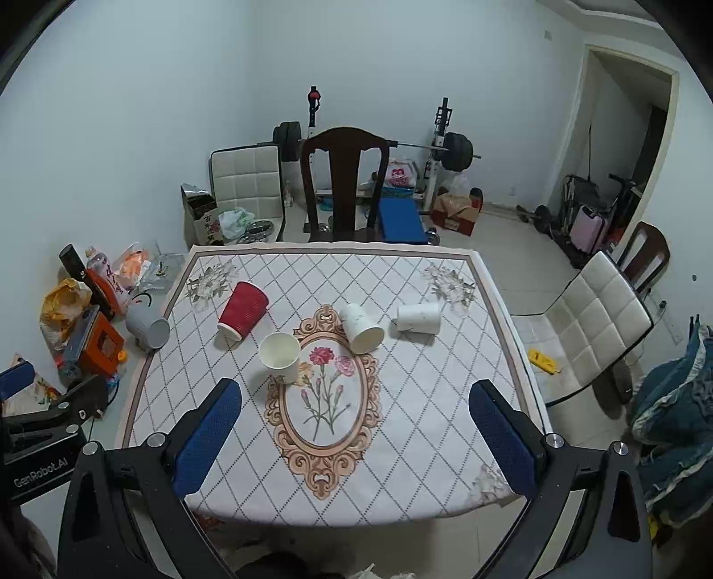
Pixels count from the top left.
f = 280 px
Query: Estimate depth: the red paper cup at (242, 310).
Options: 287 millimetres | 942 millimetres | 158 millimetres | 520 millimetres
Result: 520 millimetres
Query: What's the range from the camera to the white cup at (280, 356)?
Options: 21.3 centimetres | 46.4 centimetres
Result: 46.4 centimetres
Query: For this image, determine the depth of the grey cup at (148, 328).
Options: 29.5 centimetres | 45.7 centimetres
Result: 45.7 centimetres
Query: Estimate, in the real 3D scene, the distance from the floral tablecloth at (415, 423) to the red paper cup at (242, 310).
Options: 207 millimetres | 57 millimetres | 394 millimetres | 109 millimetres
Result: 394 millimetres
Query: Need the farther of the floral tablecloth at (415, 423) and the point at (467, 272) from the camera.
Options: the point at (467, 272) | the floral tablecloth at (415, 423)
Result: the point at (467, 272)
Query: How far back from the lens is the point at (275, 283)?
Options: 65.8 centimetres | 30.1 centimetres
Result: 65.8 centimetres
